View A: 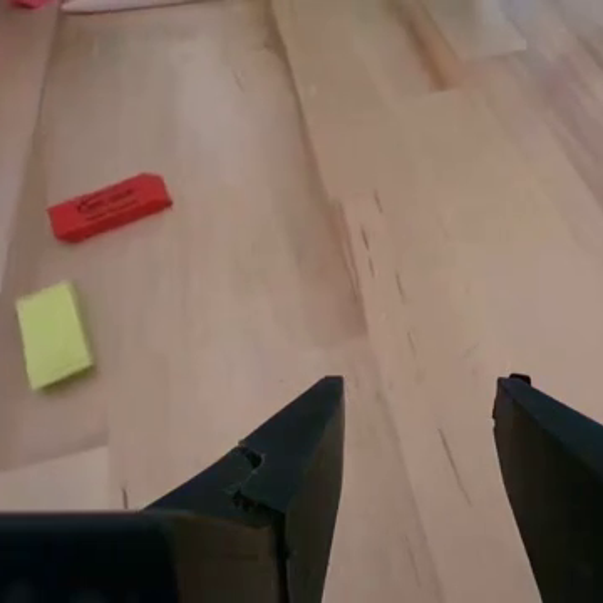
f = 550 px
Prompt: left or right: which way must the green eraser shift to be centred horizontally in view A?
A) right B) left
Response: A) right

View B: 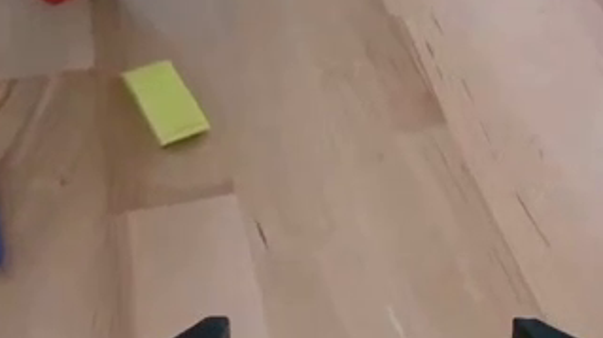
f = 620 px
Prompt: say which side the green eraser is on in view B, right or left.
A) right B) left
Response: B) left

